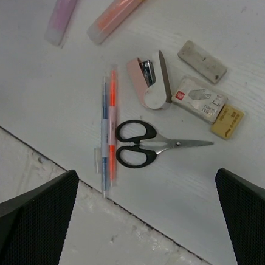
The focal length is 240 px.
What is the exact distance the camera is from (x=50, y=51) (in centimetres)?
34.0

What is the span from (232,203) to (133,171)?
0.19 metres

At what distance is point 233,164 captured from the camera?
25.4 cm

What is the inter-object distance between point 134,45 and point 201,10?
0.09 metres

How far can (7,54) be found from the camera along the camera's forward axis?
369mm

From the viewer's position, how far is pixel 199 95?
25.1cm

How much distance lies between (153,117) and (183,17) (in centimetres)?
11.7

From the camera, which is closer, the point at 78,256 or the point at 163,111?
the point at 163,111

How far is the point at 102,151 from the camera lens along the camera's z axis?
308mm

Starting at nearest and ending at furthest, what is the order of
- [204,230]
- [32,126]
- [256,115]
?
[256,115] → [204,230] → [32,126]

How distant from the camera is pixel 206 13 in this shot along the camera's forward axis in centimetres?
26.1

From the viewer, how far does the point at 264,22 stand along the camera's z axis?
0.787 ft

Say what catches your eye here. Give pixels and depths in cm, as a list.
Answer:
- orange-red pen (112,107): 30.0 cm
- eraser (202,62): 25.3 cm
- stapler (149,83): 26.4 cm
- scissors (150,143): 28.7 cm
- small box (208,107): 24.7 cm
- blue pen (103,143): 30.7 cm

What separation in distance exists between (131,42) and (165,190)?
18.3cm

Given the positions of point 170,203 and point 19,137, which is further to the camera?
point 19,137

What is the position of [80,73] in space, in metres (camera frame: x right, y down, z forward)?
(-0.068, -0.078, 0.323)

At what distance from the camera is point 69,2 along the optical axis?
314mm

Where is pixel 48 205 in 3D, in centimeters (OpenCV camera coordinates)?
(-3.8, 3.3, 10.9)
